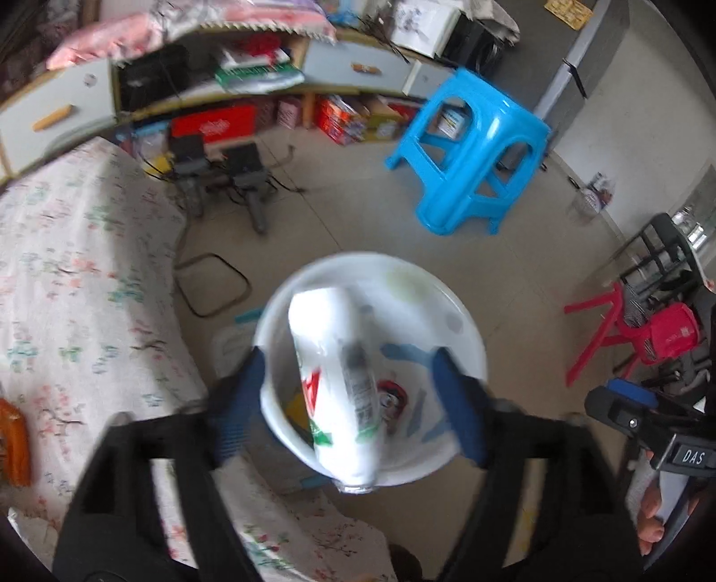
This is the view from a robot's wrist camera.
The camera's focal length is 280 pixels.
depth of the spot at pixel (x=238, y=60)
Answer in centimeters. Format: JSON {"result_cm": 55.9}
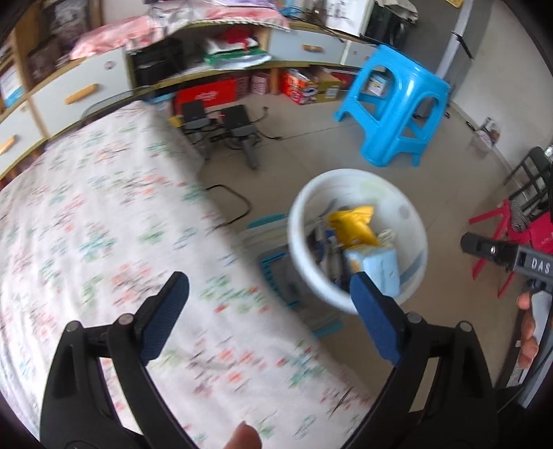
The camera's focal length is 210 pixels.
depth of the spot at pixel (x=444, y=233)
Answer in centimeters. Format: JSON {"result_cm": 66.1}
